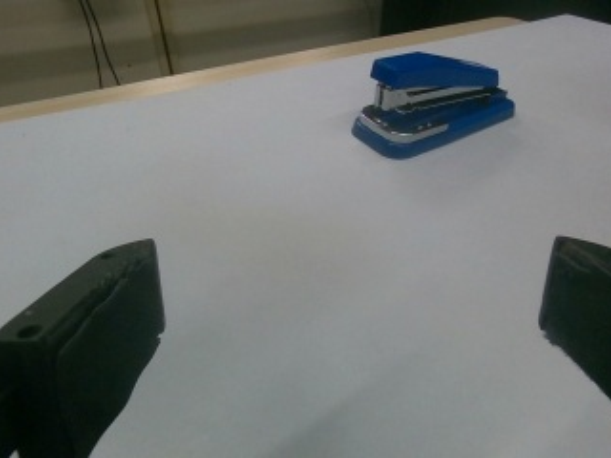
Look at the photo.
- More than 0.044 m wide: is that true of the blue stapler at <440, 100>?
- Yes.
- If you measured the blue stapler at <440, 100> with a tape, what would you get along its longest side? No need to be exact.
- It comes to about 0.11 m.
